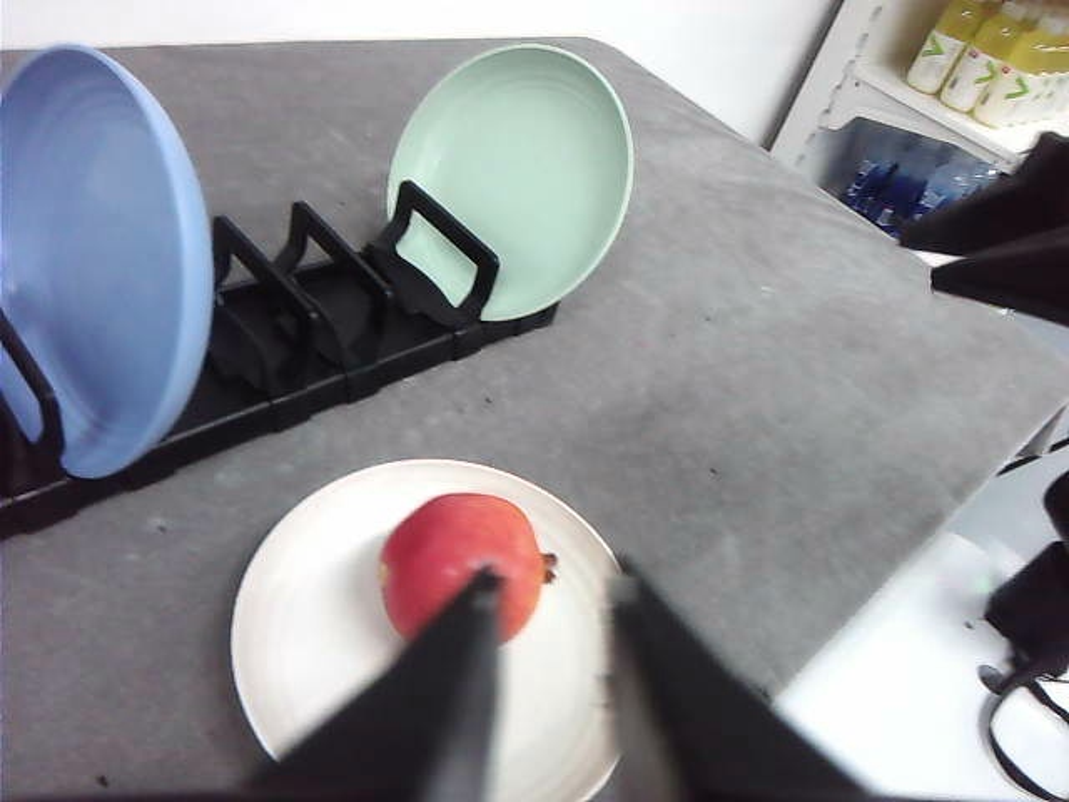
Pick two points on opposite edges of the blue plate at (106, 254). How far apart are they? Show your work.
Physical size ~ 19.1 cm
Edges: (106, 57), (106, 475)
Size in the image = 475 - 57 = 418 px
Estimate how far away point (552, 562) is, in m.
0.432
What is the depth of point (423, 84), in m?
0.862
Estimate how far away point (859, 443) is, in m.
0.614
